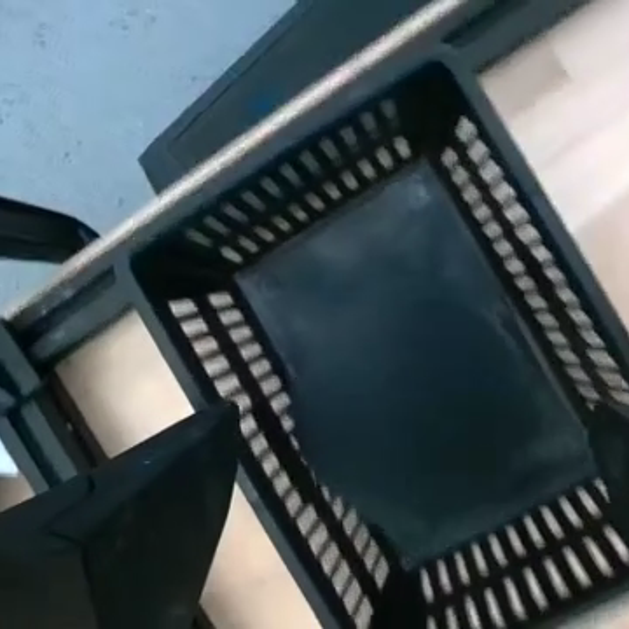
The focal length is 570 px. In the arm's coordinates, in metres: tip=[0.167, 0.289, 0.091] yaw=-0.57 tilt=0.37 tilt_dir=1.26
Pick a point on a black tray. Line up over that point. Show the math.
Black tray: at (407, 350)
Where the gripper would land: (416, 375)
Error right in the image ~ -0.004 m
Error up in the image ~ 0.009 m
Image right, in the arm's axes = (cos(yaw), sin(yaw)) = (cos(-0.57), sin(-0.57)) = (0.842, -0.540)
Image up, in the arm's axes = (-sin(yaw), cos(yaw)) = (0.540, 0.842)
Move = error right * image right + error up * image up = -0.004 * (0.842, -0.540) + 0.009 * (0.540, 0.842) = (0.001, 0.010) m
New position = tip + move = (0.167, 0.289) + (0.001, 0.010) = (0.168, 0.299) m
Distance to move = sqrt(0.001**2 + 0.010**2) = 0.010 m
Already lined up (within 0.02 m)? 0.010 < 0.02, so yes
